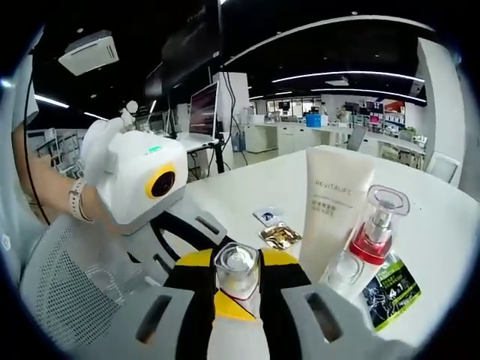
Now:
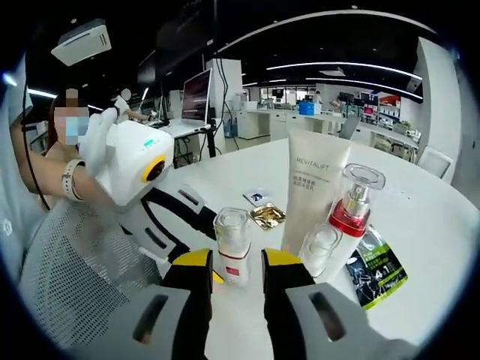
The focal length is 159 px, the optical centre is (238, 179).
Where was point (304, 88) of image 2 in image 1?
[309, 99]
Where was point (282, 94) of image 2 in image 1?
[288, 106]
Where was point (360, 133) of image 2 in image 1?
[368, 143]
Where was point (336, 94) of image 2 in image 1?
[341, 104]
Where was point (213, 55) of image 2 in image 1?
[219, 68]
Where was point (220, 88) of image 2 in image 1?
[227, 102]
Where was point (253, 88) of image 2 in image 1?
[259, 101]
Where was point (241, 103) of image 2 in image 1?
[249, 116]
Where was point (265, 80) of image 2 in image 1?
[271, 93]
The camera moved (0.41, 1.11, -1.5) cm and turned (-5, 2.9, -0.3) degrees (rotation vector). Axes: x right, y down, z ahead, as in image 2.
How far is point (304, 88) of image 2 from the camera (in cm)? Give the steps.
Same point in image 1: (309, 99)
Lens distortion: too large to triangulate
Depth by eye ≈ 460.2 cm
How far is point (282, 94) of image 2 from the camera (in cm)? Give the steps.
Same point in image 1: (288, 106)
Lens distortion: too large to triangulate
Depth by eye ≈ 476.9 cm
